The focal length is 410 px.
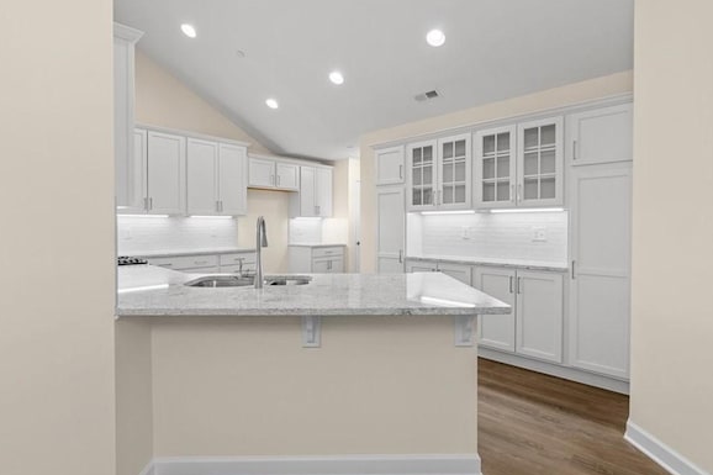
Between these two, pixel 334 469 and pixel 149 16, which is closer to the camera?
pixel 334 469

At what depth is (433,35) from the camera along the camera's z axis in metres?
3.66

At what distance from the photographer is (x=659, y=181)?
233 cm

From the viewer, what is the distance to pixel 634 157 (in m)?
2.52

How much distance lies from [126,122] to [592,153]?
3271 millimetres

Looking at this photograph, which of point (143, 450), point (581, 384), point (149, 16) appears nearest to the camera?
point (143, 450)

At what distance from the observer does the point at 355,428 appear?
82.3 inches

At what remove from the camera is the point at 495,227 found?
4336 mm

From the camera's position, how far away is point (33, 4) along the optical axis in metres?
1.45

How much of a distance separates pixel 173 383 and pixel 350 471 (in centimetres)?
98

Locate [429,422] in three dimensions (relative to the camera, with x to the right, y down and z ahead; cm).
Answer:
(37, 92, 209)

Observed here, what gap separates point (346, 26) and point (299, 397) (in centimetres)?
330

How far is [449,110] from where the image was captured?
462cm

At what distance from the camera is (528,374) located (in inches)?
143

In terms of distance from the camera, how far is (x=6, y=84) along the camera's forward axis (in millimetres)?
1418

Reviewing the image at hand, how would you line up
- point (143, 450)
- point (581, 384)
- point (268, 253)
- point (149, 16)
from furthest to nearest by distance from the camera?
point (268, 253) → point (149, 16) → point (581, 384) → point (143, 450)

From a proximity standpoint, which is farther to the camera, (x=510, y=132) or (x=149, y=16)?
(x=149, y=16)

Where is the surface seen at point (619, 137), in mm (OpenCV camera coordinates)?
(1991, -757, 3177)

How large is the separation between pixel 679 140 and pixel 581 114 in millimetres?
1289

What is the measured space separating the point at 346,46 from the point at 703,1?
2827mm

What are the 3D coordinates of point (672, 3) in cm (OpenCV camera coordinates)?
(168, -125, 223)

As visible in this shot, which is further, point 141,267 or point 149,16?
point 149,16

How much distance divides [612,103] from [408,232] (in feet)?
7.64
